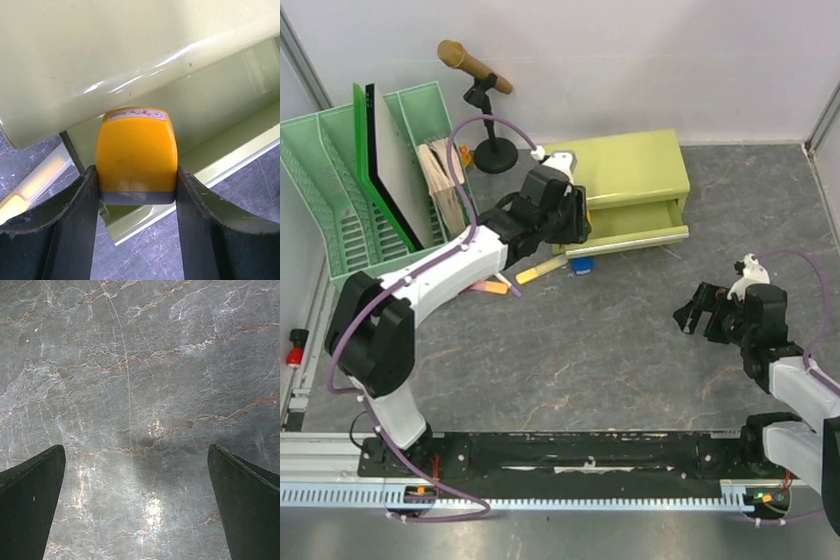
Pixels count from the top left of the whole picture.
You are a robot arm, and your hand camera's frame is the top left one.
| end effector tip to the open drawer at <217, 117> distance (centimeters) | 13 |
| measured depth of the yellow block at <136, 155> (centimeters) | 13 |
